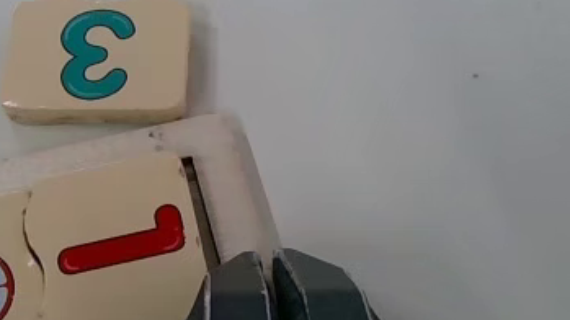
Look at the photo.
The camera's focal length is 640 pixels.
**The tile at (x=90, y=61): how wide in cm?**
Probably around 3.5 cm.

